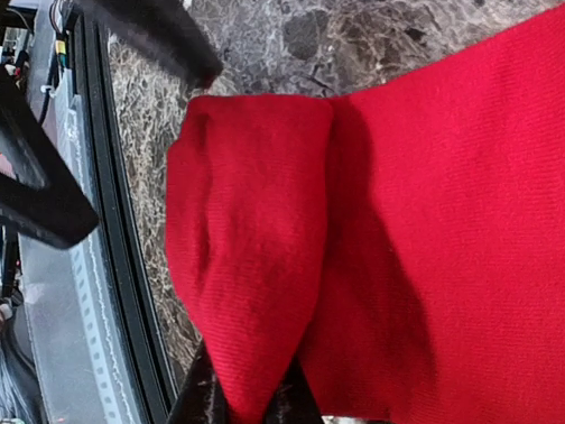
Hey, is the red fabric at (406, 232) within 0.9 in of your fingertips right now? No
